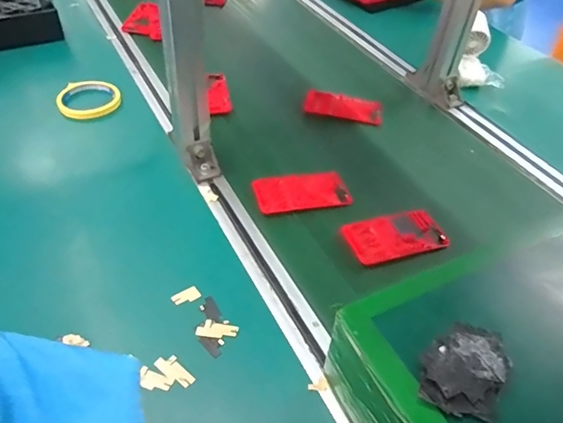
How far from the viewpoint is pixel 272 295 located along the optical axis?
498 mm

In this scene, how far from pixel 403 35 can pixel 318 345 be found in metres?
0.805

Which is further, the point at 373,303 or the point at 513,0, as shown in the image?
the point at 513,0

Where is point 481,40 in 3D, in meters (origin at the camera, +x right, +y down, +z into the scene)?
(0.351, -0.301, 0.825)

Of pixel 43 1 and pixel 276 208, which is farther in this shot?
pixel 43 1

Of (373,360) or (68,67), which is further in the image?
(68,67)

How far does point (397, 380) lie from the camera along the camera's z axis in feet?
1.096

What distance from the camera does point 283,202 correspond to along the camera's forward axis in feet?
1.939

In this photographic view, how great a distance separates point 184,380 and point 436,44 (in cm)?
62.5

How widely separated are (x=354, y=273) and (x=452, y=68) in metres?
0.418

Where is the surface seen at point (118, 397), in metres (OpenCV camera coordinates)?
(-0.100, 0.114, 0.287)

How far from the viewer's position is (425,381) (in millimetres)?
325

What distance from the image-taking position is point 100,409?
0.277 meters

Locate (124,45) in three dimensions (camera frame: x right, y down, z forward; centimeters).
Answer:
(-28.6, -30.3, 85.7)

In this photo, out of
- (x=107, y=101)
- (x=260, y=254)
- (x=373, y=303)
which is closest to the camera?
(x=373, y=303)

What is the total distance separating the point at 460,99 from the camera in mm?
790

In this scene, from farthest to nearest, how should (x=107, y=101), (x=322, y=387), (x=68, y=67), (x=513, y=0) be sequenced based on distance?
(x=513, y=0)
(x=68, y=67)
(x=107, y=101)
(x=322, y=387)

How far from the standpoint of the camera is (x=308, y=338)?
0.469 m

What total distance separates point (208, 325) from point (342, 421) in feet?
0.512

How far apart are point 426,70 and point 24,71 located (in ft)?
2.254

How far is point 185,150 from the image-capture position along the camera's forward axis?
615 millimetres

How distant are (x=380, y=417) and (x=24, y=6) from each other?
2.849 feet

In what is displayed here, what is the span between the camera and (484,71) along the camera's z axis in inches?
32.60
